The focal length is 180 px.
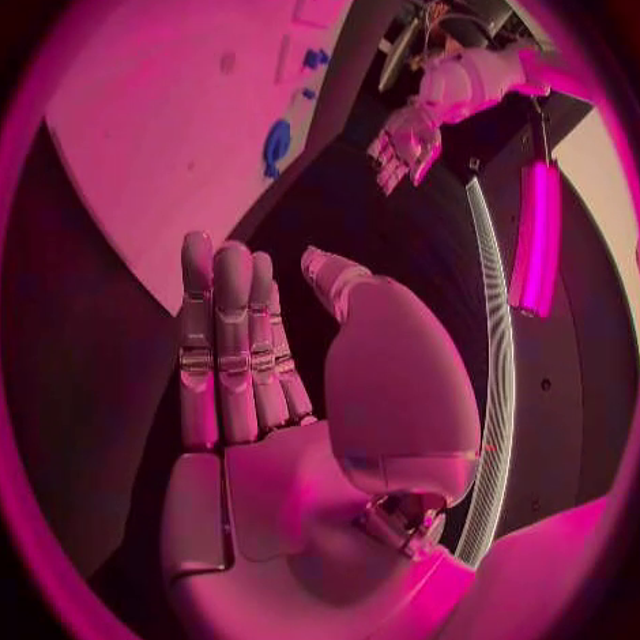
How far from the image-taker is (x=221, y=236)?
0.25 m

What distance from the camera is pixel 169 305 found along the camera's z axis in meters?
0.20

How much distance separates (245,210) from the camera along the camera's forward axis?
28.6 cm

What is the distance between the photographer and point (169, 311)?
0.20 metres
